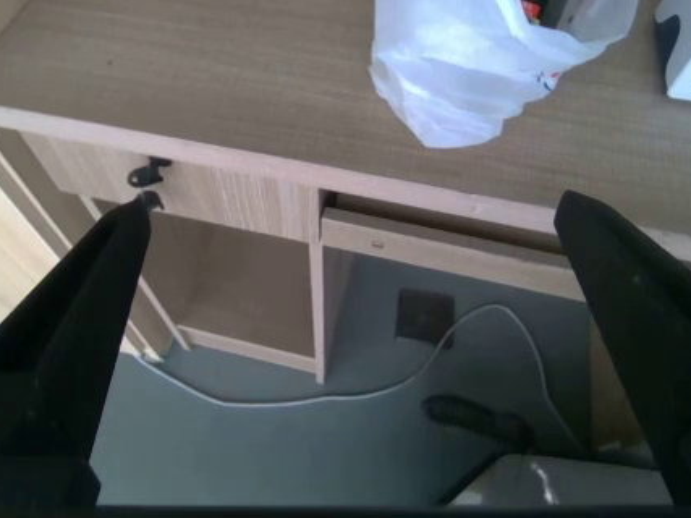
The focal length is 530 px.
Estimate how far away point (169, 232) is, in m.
0.819
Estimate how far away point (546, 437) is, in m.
0.919
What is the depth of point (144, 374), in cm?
100.0
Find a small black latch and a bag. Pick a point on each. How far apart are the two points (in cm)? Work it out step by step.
Small black latch: at (144, 177), depth: about 44.6 cm
Bag: at (468, 62), depth: about 32.5 cm
Gap across the image: about 24.1 cm
Depth gap = 44.6 - 32.5 = 12.1 cm
Distance = sqrt(gap across the image^2 + depth gap^2) = sqrt(24.1^2 + 12.1^2) = 27.0 cm
